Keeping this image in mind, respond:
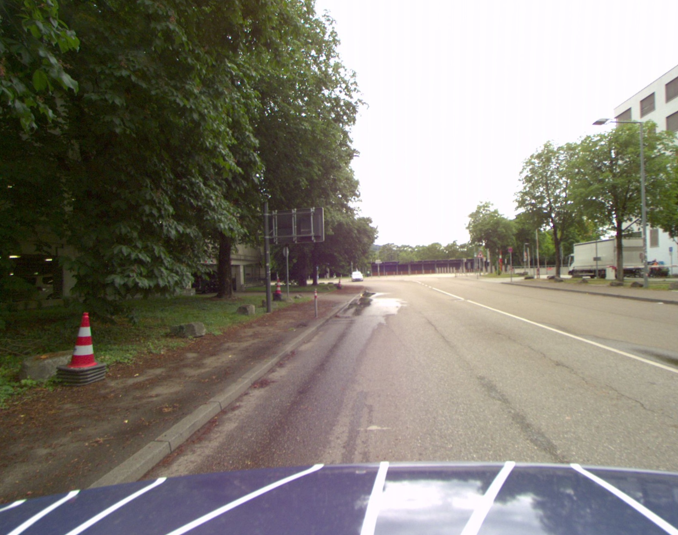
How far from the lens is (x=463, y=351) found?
7.44 m

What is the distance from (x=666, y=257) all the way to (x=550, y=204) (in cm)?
2010

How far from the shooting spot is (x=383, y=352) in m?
7.81

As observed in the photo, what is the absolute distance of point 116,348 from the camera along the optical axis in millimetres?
8295

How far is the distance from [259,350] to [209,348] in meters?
1.22

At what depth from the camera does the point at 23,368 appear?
6735mm

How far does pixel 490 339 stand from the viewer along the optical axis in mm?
8375

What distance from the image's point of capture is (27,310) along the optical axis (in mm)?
13203

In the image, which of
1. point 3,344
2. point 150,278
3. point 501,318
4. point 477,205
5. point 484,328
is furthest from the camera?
point 477,205

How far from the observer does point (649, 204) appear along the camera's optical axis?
19.1 meters

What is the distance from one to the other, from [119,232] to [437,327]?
26.5 ft

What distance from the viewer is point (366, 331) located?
35.4 ft

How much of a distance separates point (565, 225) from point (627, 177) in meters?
6.21

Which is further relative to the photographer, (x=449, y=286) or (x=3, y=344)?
(x=449, y=286)

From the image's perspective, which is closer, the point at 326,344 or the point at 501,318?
the point at 326,344

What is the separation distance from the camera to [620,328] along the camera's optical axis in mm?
8580

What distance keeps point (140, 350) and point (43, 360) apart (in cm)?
156

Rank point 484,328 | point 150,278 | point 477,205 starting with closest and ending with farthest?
point 150,278 → point 484,328 → point 477,205

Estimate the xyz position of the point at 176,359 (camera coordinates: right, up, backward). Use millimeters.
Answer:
(-3085, -1795, -7680)

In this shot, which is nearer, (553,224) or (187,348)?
(187,348)

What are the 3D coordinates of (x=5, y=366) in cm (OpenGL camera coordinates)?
(-526, -161, -667)

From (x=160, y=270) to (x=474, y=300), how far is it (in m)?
14.9

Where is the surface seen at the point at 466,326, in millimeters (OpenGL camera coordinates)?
(3797, -1731, -10440)
